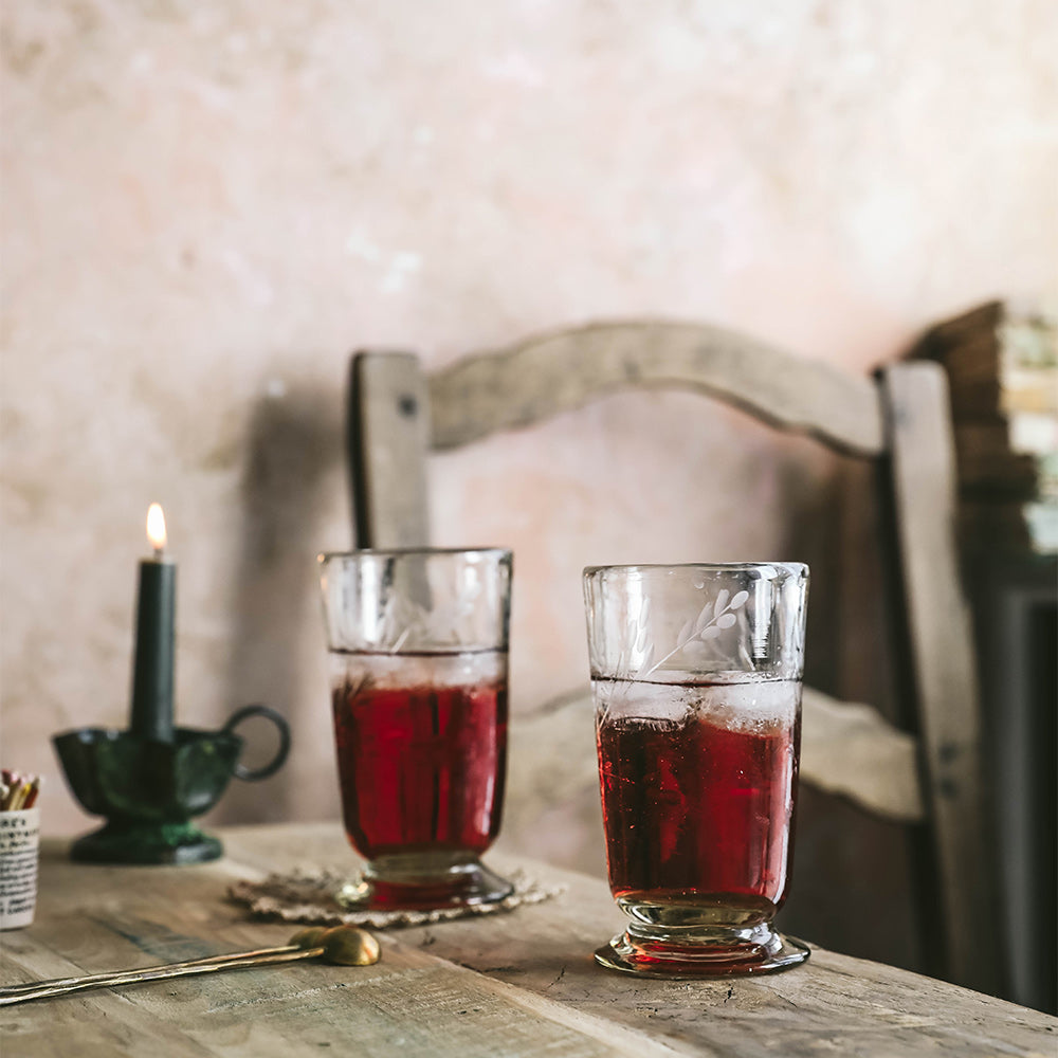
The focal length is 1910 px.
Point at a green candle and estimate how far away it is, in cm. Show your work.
Position in the image: (154, 639)
Opposite edges: (152, 739), (157, 504)
Apparent span = √((157 − 152)² + (739 − 504)²) = 235 px
Real span ≈ 11.1 cm
Distance = focal length × real span ÷ apparent span = 1910 × 11.1 ÷ 235 = 90.2 cm
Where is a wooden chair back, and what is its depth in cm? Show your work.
Position in the image: (777, 401)
Opposite edges: (359, 353), (978, 729)
Apparent span = √((978 − 359)² + (729 − 353)²) = 724 px
Real span ≈ 45.3 cm
Distance = focal length × real span ÷ apparent span = 1910 × 45.3 ÷ 724 = 119.5 cm
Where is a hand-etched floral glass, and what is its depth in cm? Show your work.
Position in the image: (698, 759)
Opposite edges: (695, 565), (701, 974)
Apparent span = √((701 − 695)² + (974 − 565)²) = 409 px
Real span ≈ 14.3 cm
Distance = focal length × real span ÷ apparent span = 1910 × 14.3 ÷ 409 = 66.8 cm
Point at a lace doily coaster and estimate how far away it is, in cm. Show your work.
Position in the image: (329, 912)
Opposite edges: (227, 893), (564, 890)
Apparent span = √((564 − 227)² + (893 − 890)²) = 337 px
Real span ≈ 13.7 cm
Distance = focal length × real span ÷ apparent span = 1910 × 13.7 ÷ 337 = 77.6 cm
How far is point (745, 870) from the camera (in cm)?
66.1
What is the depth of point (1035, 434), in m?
1.243
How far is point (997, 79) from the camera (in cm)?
141.5
